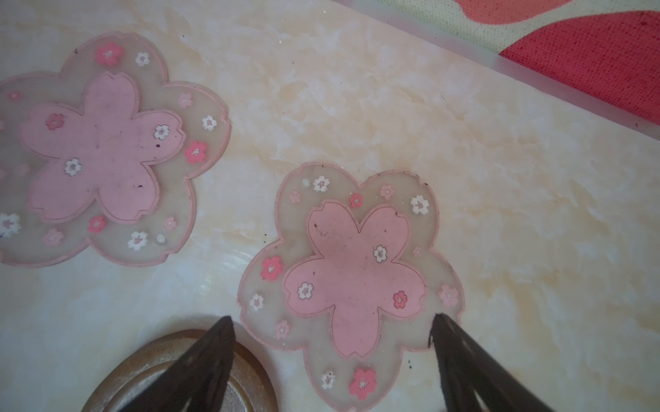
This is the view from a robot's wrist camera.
> Relative to the TCP, is the brown coaster seen at (242, 385) off to the right?
No.
> on the wrist cam picture how far up or down is the brown coaster seen at (242, 385) from where the fingers aim
No need to be exact. Answer in a sentence.
In tool coordinates, the vertical delta from the gripper's pointing axis to the brown coaster seen at (242, 385) is 6cm down.
